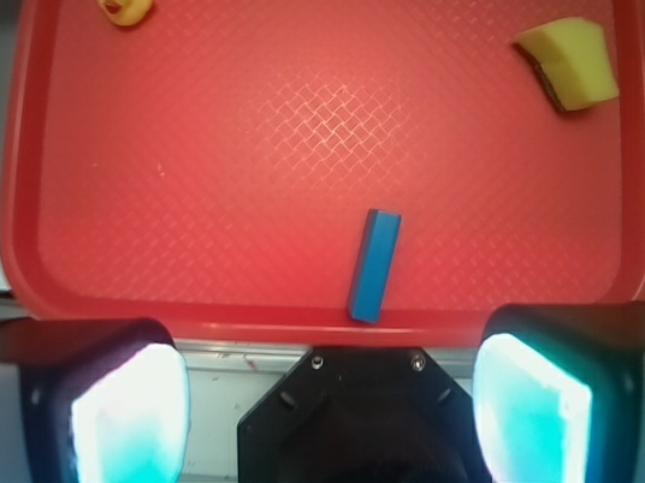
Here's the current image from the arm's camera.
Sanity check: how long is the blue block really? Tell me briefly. It's 6.2 cm long.
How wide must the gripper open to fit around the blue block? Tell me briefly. It's about 1.9 cm across.
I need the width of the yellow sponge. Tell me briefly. Somewhere near 3.9 cm.
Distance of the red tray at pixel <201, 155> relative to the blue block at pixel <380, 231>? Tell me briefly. I'd say 12.1 cm.
